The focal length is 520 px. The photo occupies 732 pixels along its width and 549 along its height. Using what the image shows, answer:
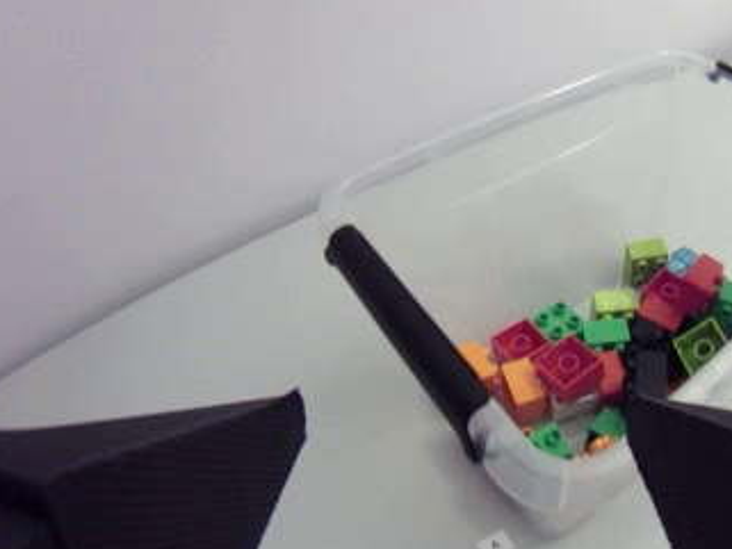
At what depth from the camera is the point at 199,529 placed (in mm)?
67

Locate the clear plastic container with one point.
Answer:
(448, 146)

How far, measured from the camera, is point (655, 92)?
0.983 feet

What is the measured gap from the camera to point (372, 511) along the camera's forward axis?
12.24 inches

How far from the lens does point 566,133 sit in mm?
288

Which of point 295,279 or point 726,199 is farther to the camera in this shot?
point 295,279

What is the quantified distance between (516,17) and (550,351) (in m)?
0.387

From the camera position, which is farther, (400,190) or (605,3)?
(605,3)

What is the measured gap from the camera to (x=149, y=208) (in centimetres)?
48.0

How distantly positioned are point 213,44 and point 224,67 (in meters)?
0.025

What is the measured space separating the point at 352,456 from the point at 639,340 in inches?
8.31

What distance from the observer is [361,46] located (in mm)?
464

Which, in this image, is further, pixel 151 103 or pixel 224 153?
pixel 224 153

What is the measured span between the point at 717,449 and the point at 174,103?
46.9cm

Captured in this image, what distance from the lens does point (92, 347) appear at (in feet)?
1.605

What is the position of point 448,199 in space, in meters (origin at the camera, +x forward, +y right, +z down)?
(0.276, 0.044, -0.041)

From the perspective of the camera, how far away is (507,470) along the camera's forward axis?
0.142 metres

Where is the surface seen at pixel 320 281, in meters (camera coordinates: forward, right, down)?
(0.471, -0.042, 0.006)
